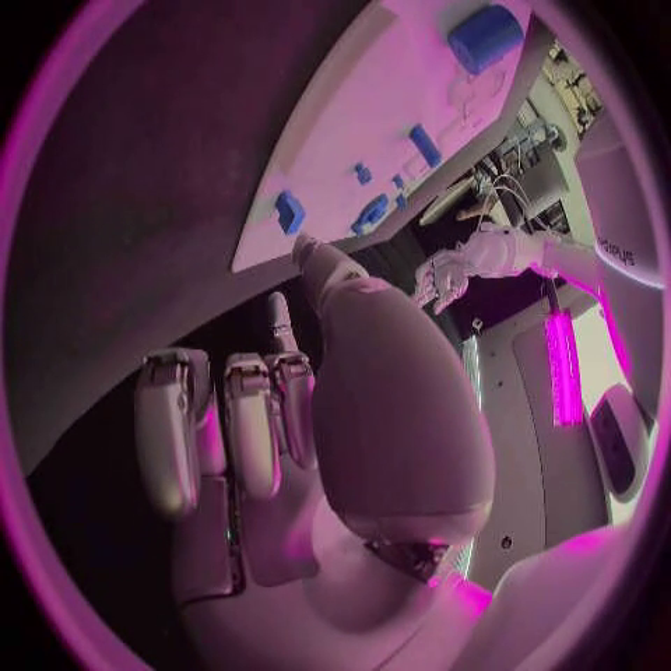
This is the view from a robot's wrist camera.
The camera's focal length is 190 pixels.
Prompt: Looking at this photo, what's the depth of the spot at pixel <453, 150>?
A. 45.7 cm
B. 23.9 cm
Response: B

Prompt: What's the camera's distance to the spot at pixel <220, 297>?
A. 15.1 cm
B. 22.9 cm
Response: B

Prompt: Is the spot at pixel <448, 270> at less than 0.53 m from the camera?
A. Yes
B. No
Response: A

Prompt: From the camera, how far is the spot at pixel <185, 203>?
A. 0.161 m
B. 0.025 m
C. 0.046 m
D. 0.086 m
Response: D

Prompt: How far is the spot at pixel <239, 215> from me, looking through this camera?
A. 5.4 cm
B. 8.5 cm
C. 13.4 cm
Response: C

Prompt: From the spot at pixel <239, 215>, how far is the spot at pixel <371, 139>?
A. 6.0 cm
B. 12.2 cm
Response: B

